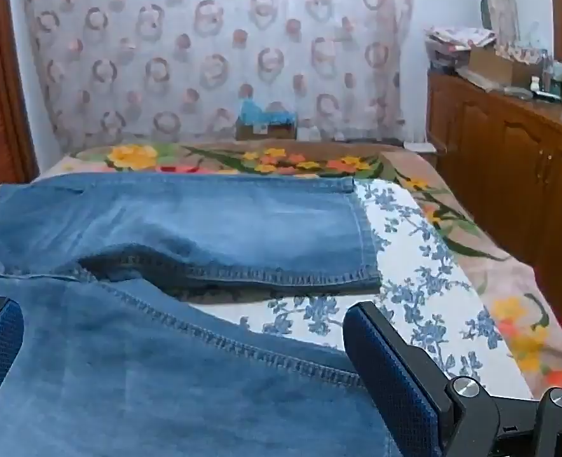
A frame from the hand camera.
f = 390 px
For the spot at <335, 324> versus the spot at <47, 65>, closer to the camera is the spot at <335, 324>.
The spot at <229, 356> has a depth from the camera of 0.26 meters.
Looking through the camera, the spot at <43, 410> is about 0.21 meters away.
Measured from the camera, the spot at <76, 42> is 1.84 meters away.
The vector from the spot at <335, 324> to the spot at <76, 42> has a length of 2.25 meters.
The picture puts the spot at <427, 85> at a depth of 2.14 meters.
